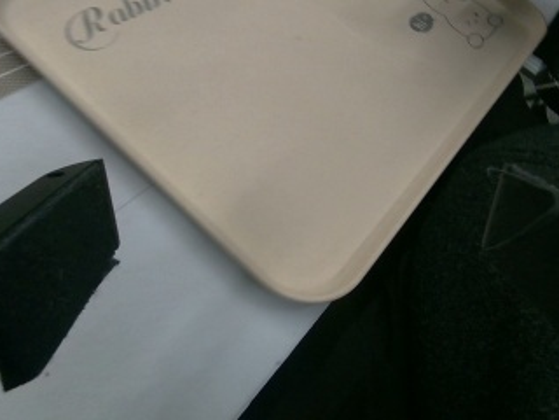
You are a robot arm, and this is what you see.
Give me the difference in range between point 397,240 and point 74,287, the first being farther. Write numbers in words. one hundred ninety millimetres
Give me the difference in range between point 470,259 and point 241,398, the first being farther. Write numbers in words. seventy-six millimetres
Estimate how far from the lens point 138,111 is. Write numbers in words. two hundred ten millimetres
